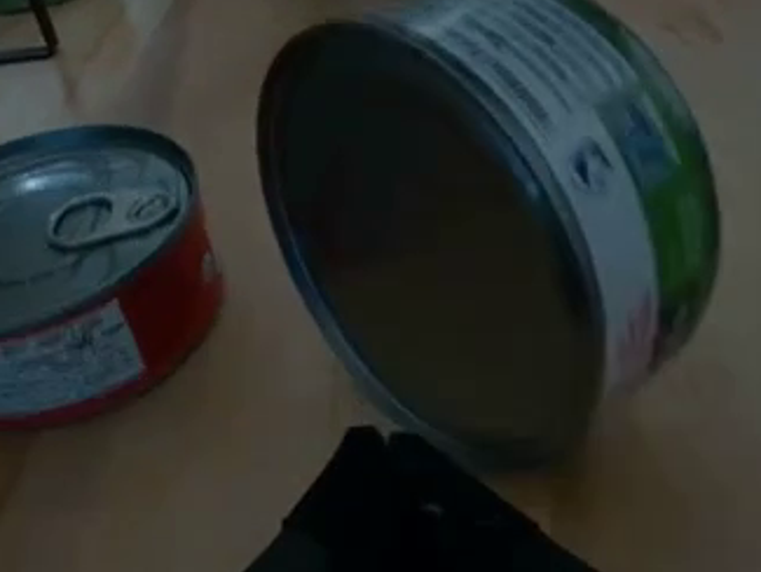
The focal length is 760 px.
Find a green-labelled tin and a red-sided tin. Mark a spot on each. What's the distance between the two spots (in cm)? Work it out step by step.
Green-labelled tin: at (516, 207), depth ≈ 10.0 cm
Red-sided tin: at (45, 263), depth ≈ 17.5 cm
Gap across the image ≈ 9.0 cm
Depth gap = 17.5 - 10.0 = 7.5 cm
Total distance = √(gap across the image² + depth gap²) = √(9.0² + 7.5²) = 11.7 cm
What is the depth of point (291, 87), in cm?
12.6
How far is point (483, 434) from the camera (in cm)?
13.5
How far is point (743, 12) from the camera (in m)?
0.29
